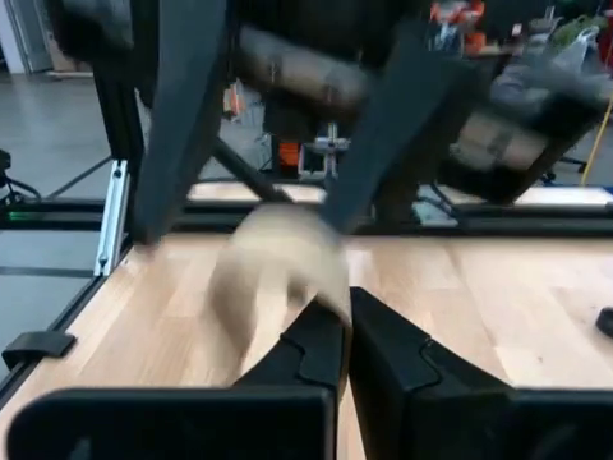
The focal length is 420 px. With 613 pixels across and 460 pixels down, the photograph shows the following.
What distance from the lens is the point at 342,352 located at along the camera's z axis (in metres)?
0.076

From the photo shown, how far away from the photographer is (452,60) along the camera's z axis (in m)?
0.114

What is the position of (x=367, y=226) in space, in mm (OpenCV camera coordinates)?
(83, -4, 572)

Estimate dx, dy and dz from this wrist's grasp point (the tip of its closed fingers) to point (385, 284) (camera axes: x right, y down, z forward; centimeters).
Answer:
(8.0, 4.2, 36.1)

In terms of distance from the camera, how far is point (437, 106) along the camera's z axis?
0.380 ft

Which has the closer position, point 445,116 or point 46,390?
point 445,116

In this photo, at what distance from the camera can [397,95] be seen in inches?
4.43

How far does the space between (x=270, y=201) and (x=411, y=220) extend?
0.196 meters

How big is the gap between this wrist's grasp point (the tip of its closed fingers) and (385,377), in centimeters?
4.1

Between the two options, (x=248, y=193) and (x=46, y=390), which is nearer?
(x=46, y=390)

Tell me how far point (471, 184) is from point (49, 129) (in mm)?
4476

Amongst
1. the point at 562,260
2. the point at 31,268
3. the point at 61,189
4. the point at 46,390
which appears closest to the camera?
the point at 46,390

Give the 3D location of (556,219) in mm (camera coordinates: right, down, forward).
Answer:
(347, -15, 577)

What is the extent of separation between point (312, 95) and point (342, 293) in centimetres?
7.4

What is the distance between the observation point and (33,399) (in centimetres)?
33.8

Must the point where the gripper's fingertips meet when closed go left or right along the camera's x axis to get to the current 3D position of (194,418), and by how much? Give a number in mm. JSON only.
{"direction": "left", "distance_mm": 18}

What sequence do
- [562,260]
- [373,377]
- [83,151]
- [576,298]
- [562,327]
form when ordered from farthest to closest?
1. [83,151]
2. [562,260]
3. [576,298]
4. [562,327]
5. [373,377]

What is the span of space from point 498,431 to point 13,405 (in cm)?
40.2

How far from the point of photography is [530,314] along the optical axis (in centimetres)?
42.3

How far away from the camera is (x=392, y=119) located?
0.364 ft

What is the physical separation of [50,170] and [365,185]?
11.112 feet

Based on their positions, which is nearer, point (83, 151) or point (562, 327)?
point (562, 327)

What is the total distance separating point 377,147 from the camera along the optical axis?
10.7 cm

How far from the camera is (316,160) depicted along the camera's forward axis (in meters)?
2.138

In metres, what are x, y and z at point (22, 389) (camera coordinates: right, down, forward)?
(-0.240, 0.134, 0.339)

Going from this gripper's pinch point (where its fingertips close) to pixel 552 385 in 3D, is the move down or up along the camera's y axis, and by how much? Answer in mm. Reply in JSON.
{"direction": "down", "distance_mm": 110}

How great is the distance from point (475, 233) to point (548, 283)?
0.115 meters
